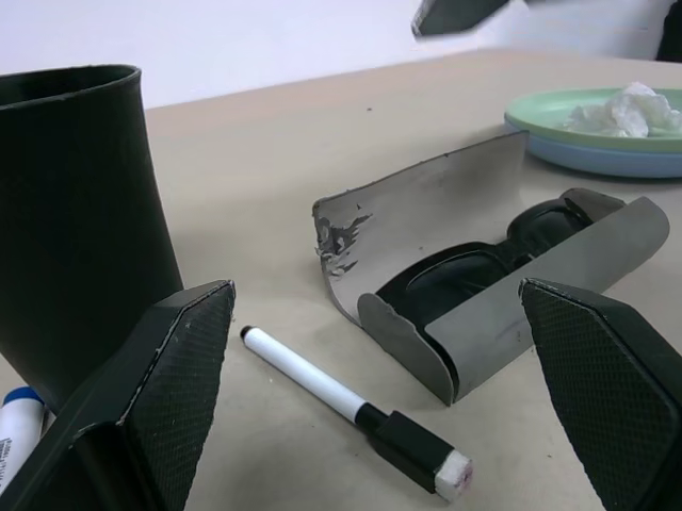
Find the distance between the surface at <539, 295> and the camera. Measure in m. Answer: Close to 0.093 meters.
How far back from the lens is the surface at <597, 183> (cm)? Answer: Somewhere near 30.1 centimeters.
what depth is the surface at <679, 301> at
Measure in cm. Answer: 19.3 centimeters or so.
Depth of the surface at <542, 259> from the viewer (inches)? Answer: It's 6.6 inches away.
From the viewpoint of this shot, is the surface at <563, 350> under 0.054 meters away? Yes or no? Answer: No
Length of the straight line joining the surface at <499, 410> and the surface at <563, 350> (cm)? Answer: The distance is about 7.8 centimeters.
